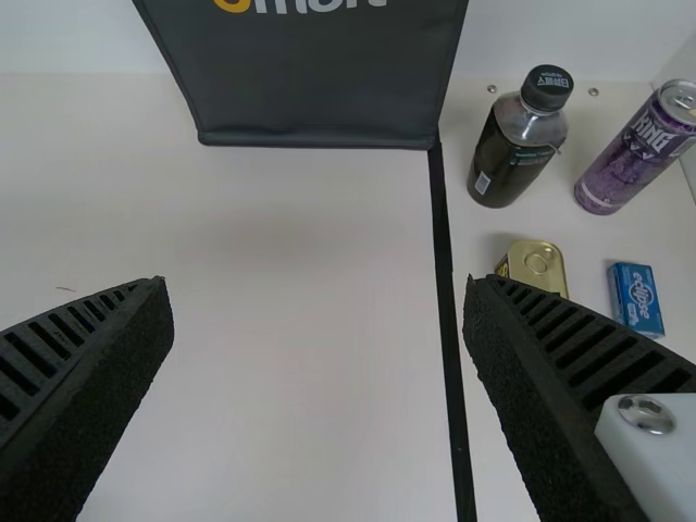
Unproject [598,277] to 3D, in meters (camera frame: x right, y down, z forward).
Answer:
(0.278, 0.019, 0.472)

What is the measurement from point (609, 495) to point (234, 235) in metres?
0.467

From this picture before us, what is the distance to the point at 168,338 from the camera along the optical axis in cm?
11.2

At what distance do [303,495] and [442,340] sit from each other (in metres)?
0.196

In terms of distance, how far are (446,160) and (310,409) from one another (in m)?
0.337

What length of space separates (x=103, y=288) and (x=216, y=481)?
237mm

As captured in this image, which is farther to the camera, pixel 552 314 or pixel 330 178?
pixel 330 178

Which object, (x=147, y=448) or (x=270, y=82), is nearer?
(x=147, y=448)

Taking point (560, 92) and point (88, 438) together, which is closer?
point (88, 438)

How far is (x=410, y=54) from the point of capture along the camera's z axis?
42.0 centimetres

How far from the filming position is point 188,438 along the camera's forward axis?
1.307ft

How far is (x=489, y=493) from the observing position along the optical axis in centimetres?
38.3

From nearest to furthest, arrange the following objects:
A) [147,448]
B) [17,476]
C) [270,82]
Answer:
[17,476], [147,448], [270,82]

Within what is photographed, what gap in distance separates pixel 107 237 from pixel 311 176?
246 millimetres

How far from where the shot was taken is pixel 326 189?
1.690ft

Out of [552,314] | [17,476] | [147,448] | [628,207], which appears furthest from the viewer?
[628,207]

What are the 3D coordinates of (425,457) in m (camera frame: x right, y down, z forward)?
(0.071, 0.183, 0.394)

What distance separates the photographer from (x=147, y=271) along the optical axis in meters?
0.470

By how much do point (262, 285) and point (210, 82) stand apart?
8.84 inches

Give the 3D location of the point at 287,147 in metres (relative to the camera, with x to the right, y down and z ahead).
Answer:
(-0.077, -0.143, 0.539)

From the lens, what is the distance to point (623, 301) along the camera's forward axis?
441 millimetres

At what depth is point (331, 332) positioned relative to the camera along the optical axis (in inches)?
17.44

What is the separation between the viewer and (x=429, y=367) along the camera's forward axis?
42.9cm
